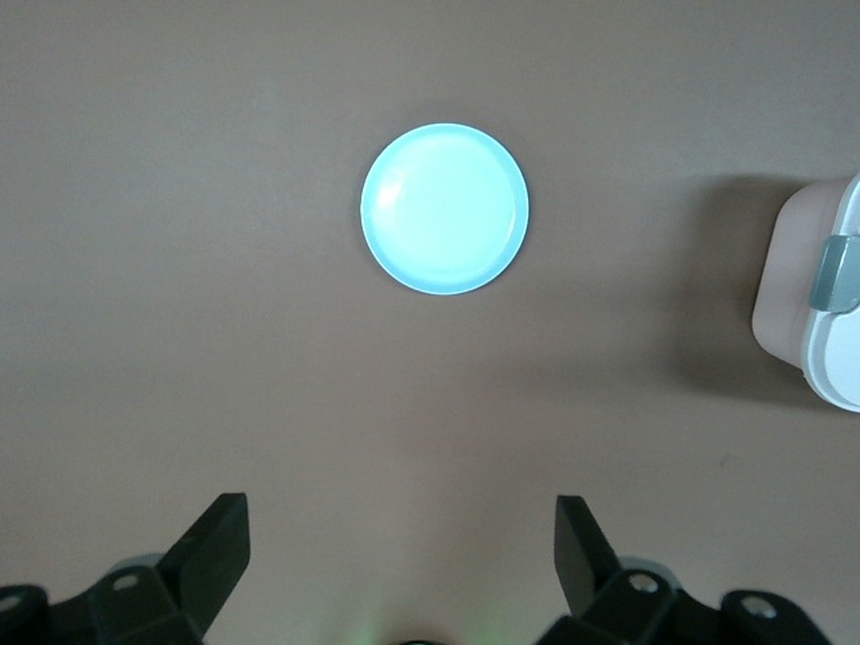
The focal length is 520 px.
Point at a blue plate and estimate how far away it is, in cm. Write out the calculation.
Position in the image: (444, 195)
Opposite edges: (444, 124), (444, 293)
Apparent span = 293 − 124 = 169 px
Actual span ≈ 18.3 cm
Depth = focal length × actual span ÷ apparent span = 520 × 18.3 ÷ 169 = 56.3 cm
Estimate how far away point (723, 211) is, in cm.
58.4
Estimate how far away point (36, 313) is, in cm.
62.2
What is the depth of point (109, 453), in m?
0.654
